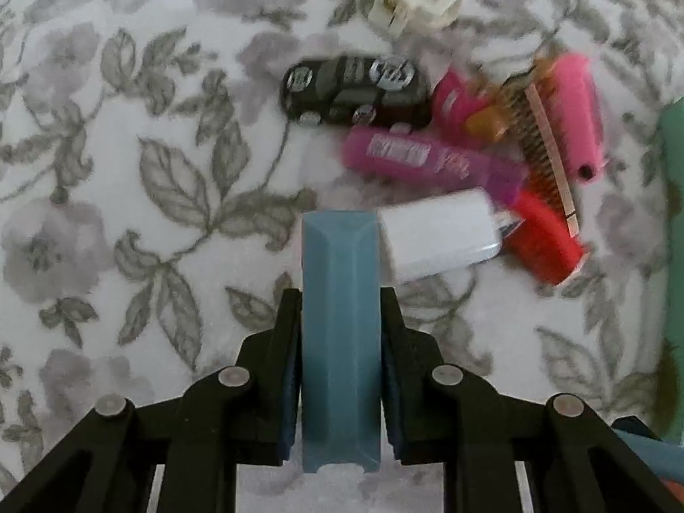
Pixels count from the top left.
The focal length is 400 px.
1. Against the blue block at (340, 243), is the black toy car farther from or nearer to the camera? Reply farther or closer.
farther
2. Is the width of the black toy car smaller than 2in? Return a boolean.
true
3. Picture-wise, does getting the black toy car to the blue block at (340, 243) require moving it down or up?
down
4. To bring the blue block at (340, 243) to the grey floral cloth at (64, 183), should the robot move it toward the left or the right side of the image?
left
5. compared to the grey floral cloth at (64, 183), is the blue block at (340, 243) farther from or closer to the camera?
closer
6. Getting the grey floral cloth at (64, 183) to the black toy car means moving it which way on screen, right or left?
right
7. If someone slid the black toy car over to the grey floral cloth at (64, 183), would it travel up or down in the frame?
down
